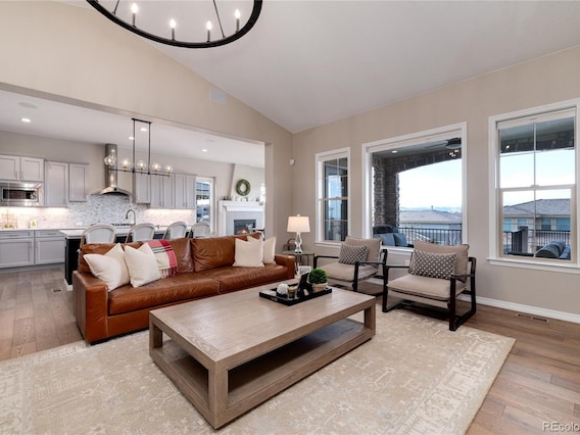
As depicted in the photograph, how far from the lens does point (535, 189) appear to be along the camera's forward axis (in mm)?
3635

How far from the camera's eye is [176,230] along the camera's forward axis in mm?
5306

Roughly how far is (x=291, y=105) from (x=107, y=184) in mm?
5110

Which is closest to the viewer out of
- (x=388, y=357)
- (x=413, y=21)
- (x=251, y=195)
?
(x=388, y=357)

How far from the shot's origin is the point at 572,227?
11.1 ft

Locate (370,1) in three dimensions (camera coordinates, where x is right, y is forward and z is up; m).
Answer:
(0.86, 3.09, 2.32)

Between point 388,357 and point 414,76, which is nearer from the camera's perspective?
point 388,357

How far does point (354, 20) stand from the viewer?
3.35 m

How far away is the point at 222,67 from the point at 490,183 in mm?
4236

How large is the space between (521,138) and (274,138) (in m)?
4.00

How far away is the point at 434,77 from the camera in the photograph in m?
4.02

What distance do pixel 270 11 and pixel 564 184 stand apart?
403 cm

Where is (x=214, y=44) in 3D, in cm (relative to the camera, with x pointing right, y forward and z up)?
(-71, 268, 164)

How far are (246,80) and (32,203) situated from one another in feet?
18.1

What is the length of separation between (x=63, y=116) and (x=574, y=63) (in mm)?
7625

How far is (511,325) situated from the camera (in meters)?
3.17

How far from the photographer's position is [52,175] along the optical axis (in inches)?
250

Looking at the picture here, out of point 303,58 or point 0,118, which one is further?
point 0,118

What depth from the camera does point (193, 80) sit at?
4.69 m

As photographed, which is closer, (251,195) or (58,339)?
(58,339)

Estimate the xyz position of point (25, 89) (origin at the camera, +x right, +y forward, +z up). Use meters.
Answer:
(-3.12, 3.27, 1.51)

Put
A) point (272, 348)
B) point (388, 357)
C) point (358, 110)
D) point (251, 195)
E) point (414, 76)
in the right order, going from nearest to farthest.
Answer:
point (272, 348) < point (388, 357) < point (414, 76) < point (358, 110) < point (251, 195)

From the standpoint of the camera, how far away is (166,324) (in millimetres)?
2045
